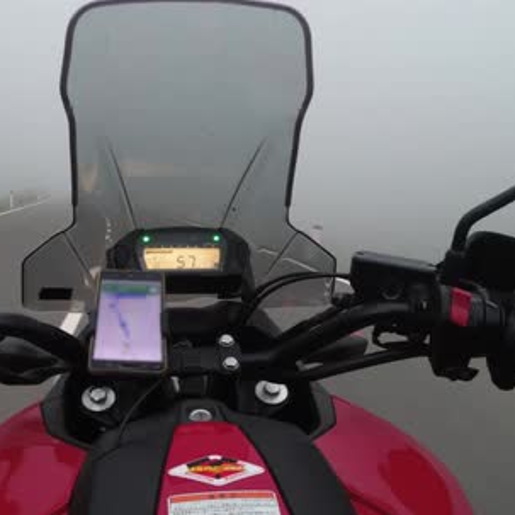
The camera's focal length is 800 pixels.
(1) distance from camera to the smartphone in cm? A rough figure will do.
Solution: 90 cm.
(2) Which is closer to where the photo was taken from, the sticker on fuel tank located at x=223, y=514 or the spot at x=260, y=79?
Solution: The sticker on fuel tank located at x=223, y=514.
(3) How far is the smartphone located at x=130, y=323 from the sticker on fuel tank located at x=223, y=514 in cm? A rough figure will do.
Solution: 28 cm.
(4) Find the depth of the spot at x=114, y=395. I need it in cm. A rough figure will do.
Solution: 97 cm.
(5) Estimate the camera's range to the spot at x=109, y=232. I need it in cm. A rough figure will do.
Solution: 120 cm.
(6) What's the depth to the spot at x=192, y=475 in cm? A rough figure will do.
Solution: 72 cm.
